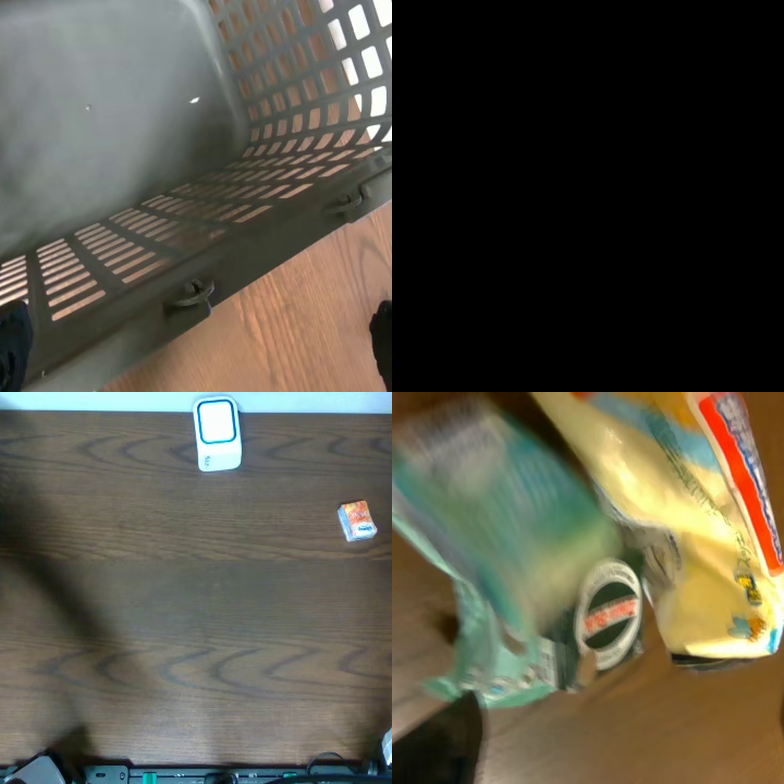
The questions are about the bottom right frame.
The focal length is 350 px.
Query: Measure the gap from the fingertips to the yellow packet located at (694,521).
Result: roughly 9.6 cm
